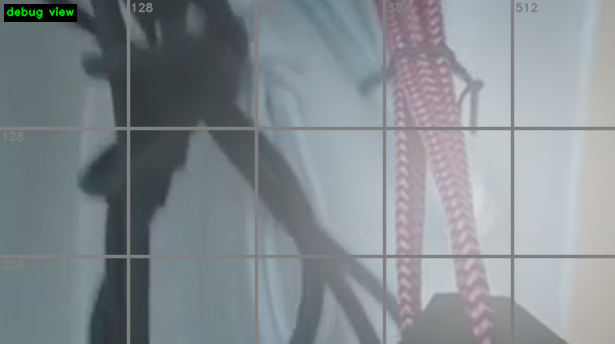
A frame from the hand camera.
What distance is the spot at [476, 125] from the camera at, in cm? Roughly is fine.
19 cm
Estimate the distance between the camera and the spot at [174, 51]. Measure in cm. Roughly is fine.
17 cm
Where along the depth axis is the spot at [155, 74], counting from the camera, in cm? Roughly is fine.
17 cm
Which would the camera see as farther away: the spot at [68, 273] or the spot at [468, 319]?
the spot at [68, 273]
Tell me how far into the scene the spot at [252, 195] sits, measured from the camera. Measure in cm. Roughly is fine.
20 cm
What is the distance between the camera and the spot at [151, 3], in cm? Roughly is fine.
18 cm
